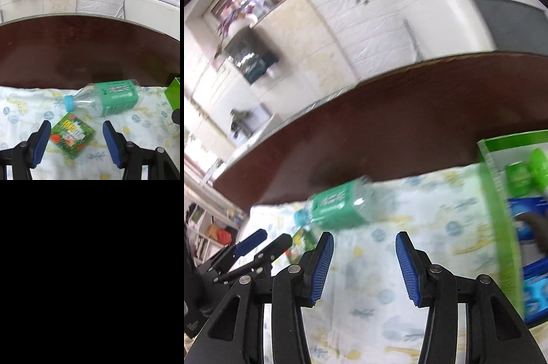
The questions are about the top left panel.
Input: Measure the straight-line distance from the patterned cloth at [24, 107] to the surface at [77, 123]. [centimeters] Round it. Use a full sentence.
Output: The patterned cloth at [24, 107] and the surface at [77, 123] are 12 cm apart.
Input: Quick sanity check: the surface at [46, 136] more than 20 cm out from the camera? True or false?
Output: False
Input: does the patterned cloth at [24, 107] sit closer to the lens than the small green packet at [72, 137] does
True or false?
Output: False
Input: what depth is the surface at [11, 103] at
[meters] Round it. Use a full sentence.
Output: The distance between the lens and the surface at [11, 103] is 0.20 m.
